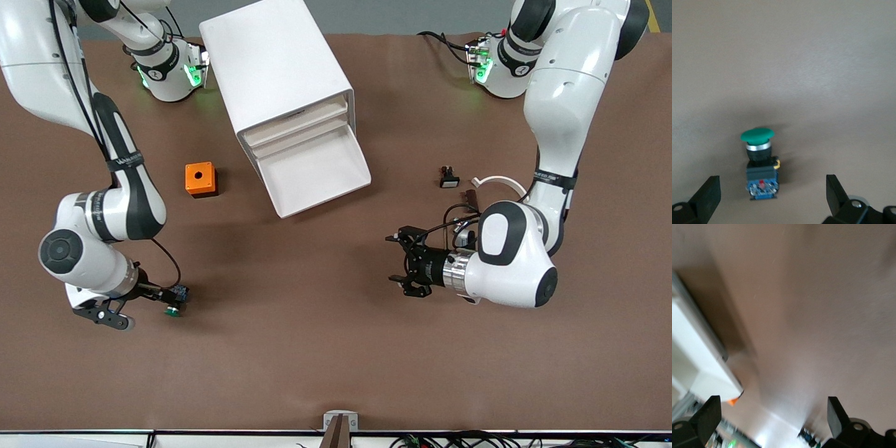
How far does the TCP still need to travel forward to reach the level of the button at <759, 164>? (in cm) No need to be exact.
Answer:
Still 4 centimetres.
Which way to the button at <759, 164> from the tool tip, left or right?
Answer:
Left, I think.
